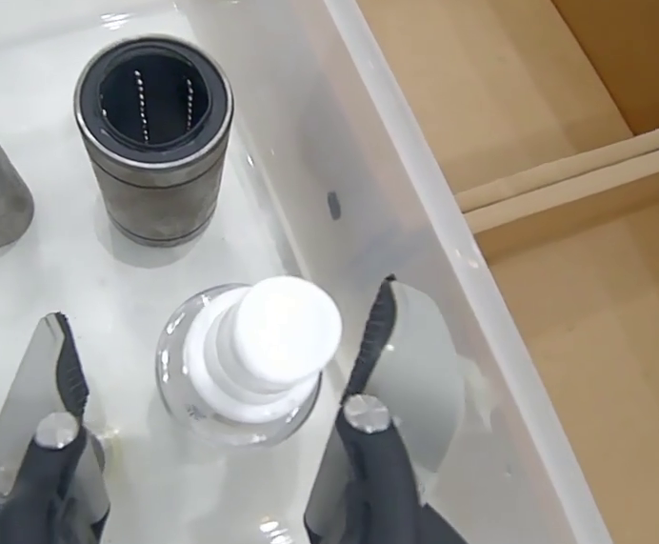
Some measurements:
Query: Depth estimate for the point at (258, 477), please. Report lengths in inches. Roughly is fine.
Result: About 7 in from the camera.
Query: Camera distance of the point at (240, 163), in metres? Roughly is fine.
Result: About 0.22 m.
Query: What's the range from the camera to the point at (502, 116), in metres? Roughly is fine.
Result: Roughly 0.27 m.
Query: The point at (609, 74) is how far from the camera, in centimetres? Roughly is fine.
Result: It's 30 cm away.
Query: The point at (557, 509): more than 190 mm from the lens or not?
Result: no
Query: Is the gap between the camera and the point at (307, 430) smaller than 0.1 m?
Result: no
